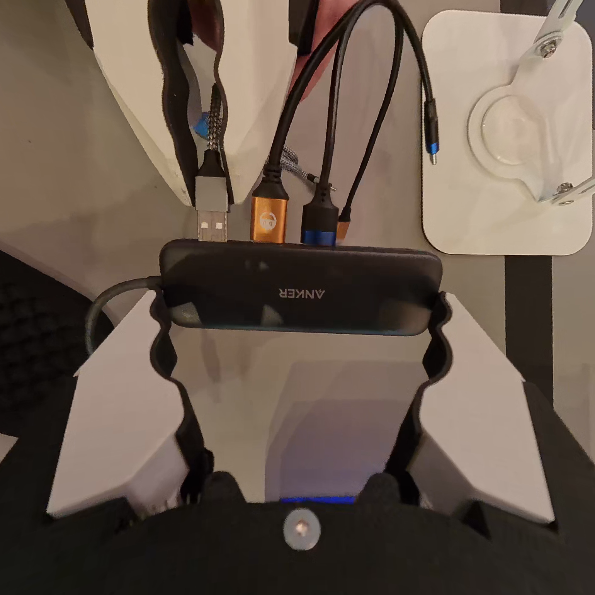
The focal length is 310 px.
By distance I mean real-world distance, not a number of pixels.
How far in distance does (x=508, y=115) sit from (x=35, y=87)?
42.1 cm

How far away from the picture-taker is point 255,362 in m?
0.280

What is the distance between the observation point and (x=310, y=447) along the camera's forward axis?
278mm

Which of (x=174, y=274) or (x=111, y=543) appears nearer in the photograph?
(x=111, y=543)

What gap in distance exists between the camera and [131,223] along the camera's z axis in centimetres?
28.1

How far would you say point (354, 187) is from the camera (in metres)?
0.274

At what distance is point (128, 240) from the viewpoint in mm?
280

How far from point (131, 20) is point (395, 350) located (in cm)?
27.1

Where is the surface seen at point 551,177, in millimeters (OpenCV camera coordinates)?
(239, -112, 298)

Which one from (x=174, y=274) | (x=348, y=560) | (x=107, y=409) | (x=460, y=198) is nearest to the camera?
(x=348, y=560)

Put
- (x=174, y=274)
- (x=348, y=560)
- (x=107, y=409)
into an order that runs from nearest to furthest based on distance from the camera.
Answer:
(x=348, y=560) < (x=107, y=409) < (x=174, y=274)

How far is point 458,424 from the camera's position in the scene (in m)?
0.070

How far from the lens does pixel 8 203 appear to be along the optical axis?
0.275 meters

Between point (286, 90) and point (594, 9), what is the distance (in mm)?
415

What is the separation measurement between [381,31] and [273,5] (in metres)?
0.270

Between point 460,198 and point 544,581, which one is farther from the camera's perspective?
point 460,198

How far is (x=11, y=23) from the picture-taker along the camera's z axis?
28.5 centimetres

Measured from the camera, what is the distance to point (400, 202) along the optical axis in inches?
11.69

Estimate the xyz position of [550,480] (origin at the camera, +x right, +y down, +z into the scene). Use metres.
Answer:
(0.049, 0.036, 0.058)

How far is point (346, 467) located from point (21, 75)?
1.475 ft

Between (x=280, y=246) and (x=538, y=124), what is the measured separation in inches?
12.41

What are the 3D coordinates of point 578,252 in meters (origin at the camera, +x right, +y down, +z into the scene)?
(0.274, -0.043, 0.304)
